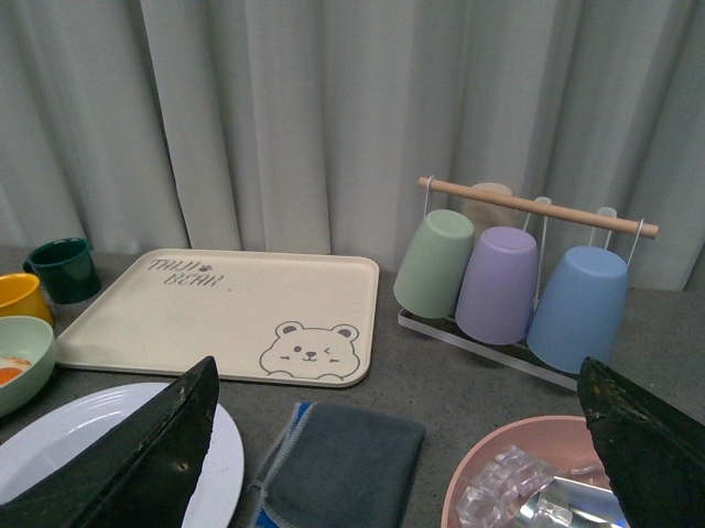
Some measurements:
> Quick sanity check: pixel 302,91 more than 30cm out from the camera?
yep
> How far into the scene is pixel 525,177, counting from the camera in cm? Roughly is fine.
58cm
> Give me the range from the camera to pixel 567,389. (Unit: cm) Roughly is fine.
46cm
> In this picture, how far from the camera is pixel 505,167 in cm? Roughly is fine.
58cm
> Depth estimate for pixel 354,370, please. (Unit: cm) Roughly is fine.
49cm
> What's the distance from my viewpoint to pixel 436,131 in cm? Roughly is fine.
57cm
